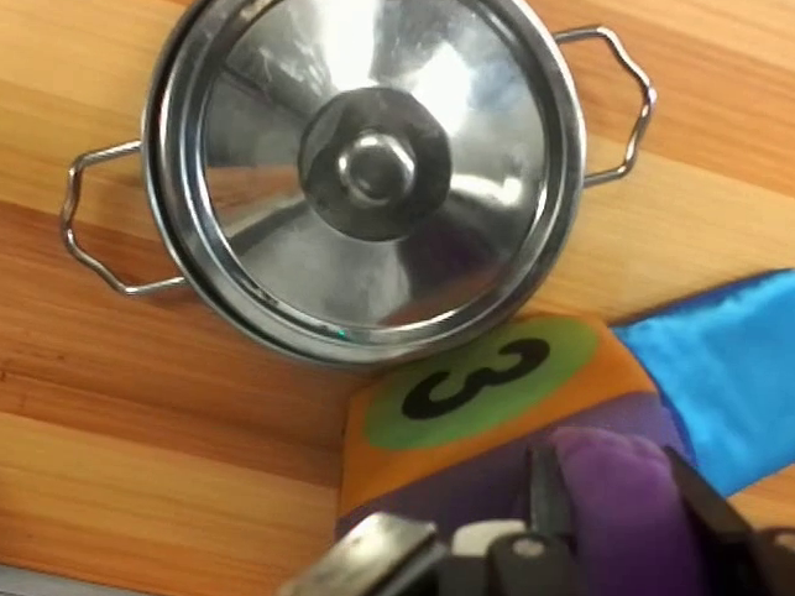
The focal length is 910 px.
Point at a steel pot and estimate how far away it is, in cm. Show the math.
Location: (361, 142)
Endpoints: (154, 79), (571, 227)
Size in the image = sqrt((571 - 154)^2 + (227 - 79)^2) = 442 px
Physical size ≈ 10.4 cm
Distance from the camera = focal length * physical size / size in the image = 910 * 10.4 / 442 = 21.4 cm
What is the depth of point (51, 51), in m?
0.23
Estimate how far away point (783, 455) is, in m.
0.29
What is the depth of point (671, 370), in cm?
27.0
